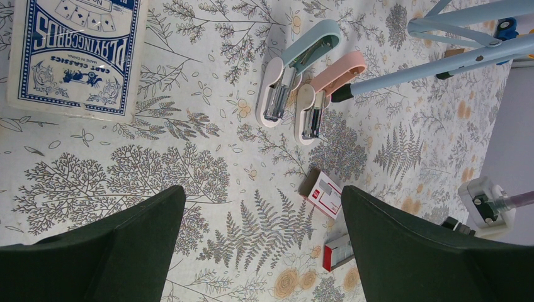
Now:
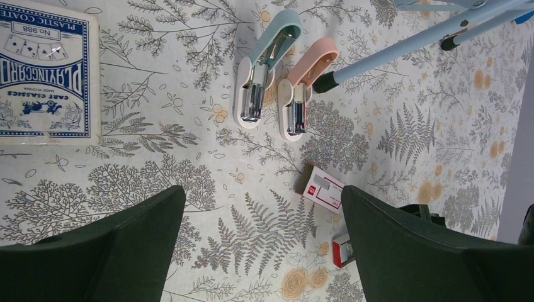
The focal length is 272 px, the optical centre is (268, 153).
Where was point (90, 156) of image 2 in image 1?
[116, 135]
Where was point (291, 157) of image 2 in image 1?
[300, 160]
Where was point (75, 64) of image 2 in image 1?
[121, 38]
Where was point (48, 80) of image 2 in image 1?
[93, 50]
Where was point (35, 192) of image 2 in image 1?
[56, 165]
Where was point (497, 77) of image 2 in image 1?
[476, 110]
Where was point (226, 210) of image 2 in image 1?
[236, 205]
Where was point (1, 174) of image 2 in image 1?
[25, 142]
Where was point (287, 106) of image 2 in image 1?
[305, 110]
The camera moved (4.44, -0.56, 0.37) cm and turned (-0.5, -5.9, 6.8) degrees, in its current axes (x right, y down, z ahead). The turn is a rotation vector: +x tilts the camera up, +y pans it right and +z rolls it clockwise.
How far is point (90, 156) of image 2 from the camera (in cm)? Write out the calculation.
Match in image 1: (116, 135)
Lens distortion: small
Without the rotation = (116, 135) rotated by (0.5, 5.9, -6.8) degrees = (150, 149)
Shift in x = 150 - 90 = 60 px
Pixels from centre = 150 - 268 = -118 px
Depth = (focal length × move right - pixels from centre × move ahead) / shift = (272 × 4.44 - (-118) × 0.37) / 60 = (1207.68 - (-43.66)) / 60 = 1251.34 / 60 = 20.9 cm
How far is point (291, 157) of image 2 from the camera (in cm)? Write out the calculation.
Match in image 1: (300, 160)
Lens distortion: small
Without the rotation = (300, 160) rotated by (0.5, 5.9, -6.8) degrees = (329, 152)
Shift in x = 329 - 291 = 38 px
Pixels from centre = 329 - 268 = 61 px
Depth = (focal length × move right - pixels from centre × move ahead) / shift = (272 × 4.44 - 61 × 0.37) / 38 = (1207.68 - 22.57) / 38 = 1185.11 / 38 = 31.2 cm
